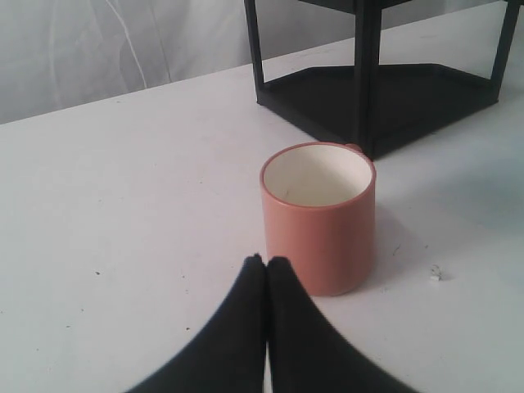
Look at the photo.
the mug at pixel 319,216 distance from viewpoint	25 cm
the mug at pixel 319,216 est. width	8 cm
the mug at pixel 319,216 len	11 cm
